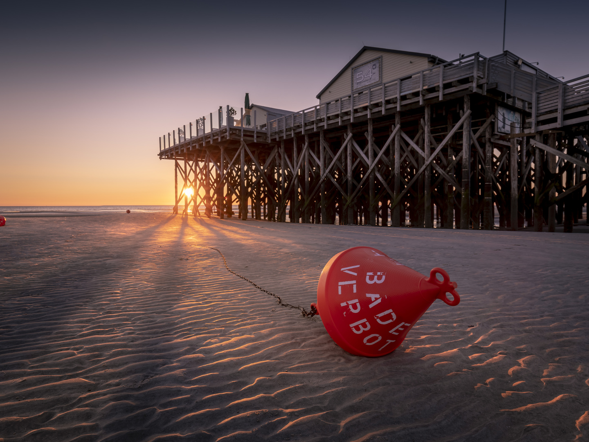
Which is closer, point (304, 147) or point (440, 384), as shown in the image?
point (440, 384)

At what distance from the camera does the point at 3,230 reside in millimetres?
14128

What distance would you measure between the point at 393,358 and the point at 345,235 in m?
8.94

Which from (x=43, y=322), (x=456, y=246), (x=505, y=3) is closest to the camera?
(x=43, y=322)

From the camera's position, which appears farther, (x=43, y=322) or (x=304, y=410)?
(x=43, y=322)

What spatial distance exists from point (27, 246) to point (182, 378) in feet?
30.5

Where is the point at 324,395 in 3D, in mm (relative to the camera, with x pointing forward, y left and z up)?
(2131, -201, -1156)

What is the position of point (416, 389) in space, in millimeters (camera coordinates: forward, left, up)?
(2187, -835, -1154)

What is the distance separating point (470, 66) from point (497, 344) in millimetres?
12564

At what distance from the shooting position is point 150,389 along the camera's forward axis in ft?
7.32

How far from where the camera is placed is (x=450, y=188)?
13827 millimetres

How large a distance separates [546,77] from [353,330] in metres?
24.7

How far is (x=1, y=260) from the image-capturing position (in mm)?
6846

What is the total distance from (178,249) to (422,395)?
7473 millimetres

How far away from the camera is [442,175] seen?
43.2ft

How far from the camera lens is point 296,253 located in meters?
7.72

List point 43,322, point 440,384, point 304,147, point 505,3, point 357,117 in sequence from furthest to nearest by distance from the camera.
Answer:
point 505,3, point 304,147, point 357,117, point 43,322, point 440,384

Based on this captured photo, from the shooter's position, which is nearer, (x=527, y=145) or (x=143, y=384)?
(x=143, y=384)

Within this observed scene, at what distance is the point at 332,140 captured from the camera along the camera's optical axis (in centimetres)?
2017

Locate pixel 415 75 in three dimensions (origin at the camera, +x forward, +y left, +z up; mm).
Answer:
(13923, -5278, 6321)

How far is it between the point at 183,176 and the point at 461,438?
29.6 metres

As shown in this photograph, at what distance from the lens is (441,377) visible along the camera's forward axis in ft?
7.63

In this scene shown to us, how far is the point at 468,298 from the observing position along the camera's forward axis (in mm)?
4061
